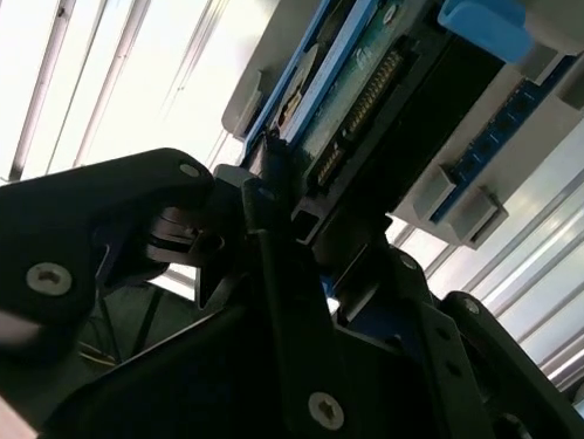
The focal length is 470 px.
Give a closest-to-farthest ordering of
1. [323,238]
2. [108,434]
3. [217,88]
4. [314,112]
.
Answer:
1. [108,434]
2. [323,238]
3. [314,112]
4. [217,88]

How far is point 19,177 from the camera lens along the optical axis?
0.342 meters

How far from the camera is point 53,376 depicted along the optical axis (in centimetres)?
6.5

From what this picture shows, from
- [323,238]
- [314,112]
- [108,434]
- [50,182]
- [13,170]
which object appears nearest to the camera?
[108,434]

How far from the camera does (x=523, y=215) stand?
1.167ft

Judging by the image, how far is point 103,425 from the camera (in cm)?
5.7

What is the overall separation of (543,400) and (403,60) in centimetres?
7.9

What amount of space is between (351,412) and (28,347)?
0.046 m

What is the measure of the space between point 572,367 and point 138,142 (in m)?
0.437

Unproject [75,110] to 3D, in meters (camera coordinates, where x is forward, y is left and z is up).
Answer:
(0.314, 0.149, 0.075)

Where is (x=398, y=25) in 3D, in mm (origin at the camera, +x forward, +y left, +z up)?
(112, -26, 47)

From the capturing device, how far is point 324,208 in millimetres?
126

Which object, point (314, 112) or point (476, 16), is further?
point (314, 112)

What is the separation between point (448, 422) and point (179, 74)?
0.277 meters

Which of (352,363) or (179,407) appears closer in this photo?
(179,407)

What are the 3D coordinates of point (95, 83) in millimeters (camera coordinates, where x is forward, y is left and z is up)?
(304, 131, 91)

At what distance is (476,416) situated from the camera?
79 millimetres

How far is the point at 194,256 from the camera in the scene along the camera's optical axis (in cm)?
10.9

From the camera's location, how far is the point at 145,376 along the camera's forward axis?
0.065 metres

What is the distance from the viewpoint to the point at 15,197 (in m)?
0.077

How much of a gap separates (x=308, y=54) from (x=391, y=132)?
3.87 inches

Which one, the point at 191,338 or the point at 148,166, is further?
the point at 148,166
